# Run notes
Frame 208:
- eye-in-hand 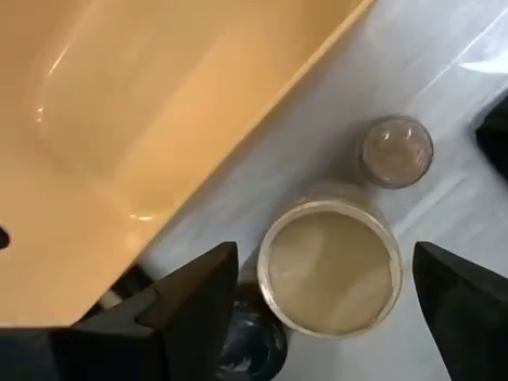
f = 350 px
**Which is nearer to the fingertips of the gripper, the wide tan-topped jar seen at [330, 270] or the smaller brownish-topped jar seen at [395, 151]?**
the wide tan-topped jar

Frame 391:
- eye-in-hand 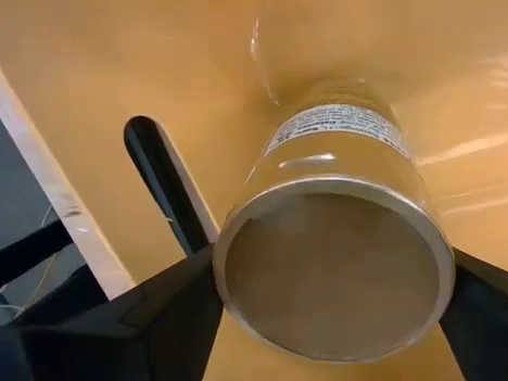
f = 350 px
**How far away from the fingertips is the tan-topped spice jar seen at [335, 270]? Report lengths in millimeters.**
21 millimetres

